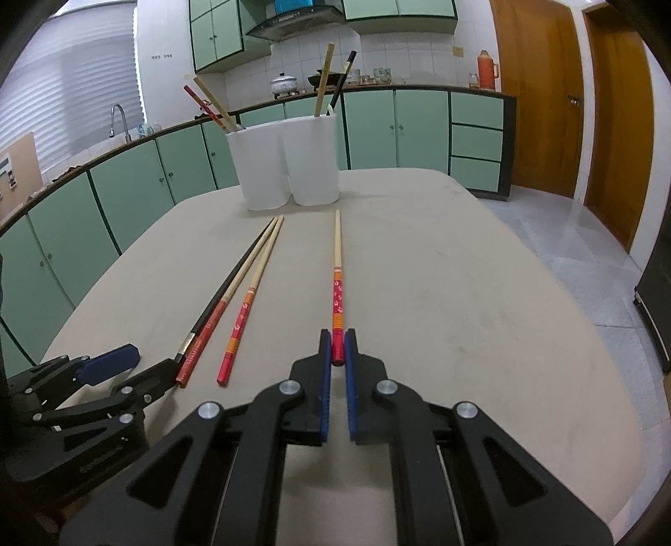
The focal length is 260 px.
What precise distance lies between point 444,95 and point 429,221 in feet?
5.202

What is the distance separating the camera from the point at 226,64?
1.758 meters

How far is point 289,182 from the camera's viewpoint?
13.77 inches

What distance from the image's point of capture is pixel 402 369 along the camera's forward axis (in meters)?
0.140

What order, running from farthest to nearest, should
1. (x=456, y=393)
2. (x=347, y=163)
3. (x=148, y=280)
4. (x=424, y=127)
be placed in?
(x=347, y=163)
(x=424, y=127)
(x=148, y=280)
(x=456, y=393)

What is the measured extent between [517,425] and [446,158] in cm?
180.9

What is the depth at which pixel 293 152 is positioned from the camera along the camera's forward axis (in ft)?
1.018

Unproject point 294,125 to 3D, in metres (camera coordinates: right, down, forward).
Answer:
(-0.051, -0.182, 0.283)

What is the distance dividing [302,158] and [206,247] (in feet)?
0.548

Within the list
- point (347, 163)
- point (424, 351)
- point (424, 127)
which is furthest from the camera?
point (347, 163)

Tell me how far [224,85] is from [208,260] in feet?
9.584

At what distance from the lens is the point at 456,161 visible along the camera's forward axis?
4.998 feet

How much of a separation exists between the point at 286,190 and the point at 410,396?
34.3 cm

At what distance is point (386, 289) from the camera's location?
197mm

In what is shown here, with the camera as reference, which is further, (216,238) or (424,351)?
(216,238)

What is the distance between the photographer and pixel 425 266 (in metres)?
0.214

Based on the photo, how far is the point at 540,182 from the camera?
5.693 ft

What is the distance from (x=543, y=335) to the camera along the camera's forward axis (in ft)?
0.445

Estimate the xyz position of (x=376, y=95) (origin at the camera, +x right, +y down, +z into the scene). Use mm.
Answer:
(270, -1188, 1432)

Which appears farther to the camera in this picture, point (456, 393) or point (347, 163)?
point (347, 163)

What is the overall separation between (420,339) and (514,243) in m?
0.173

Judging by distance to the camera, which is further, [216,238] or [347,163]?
[347,163]

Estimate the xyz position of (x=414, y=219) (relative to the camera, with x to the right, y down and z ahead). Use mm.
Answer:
(92, -62, 287)
